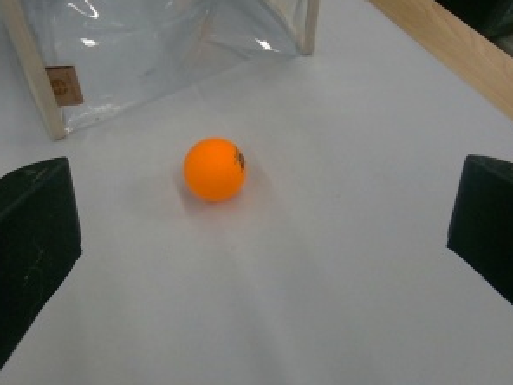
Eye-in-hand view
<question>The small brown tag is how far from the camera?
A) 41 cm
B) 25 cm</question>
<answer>B</answer>
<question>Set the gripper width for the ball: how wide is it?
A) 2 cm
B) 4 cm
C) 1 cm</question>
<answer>B</answer>
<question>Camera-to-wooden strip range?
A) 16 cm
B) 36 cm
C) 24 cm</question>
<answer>B</answer>
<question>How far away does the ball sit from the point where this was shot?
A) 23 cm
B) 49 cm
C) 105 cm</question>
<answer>A</answer>
